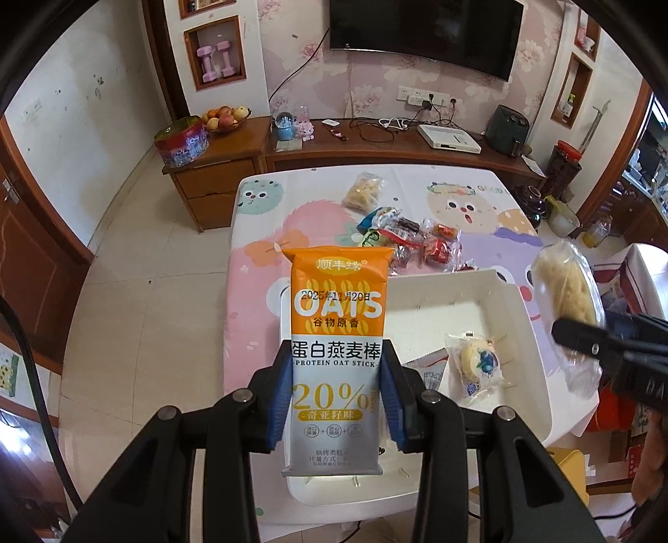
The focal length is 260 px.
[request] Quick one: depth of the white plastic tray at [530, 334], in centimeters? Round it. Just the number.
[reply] 25
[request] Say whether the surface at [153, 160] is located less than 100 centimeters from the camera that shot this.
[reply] no
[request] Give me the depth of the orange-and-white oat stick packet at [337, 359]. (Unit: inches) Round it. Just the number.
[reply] 4
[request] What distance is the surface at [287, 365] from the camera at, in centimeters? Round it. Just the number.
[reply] 10
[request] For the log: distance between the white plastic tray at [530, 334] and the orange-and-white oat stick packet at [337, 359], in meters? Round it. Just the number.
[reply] 0.30
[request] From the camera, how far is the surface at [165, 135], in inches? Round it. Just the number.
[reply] 33
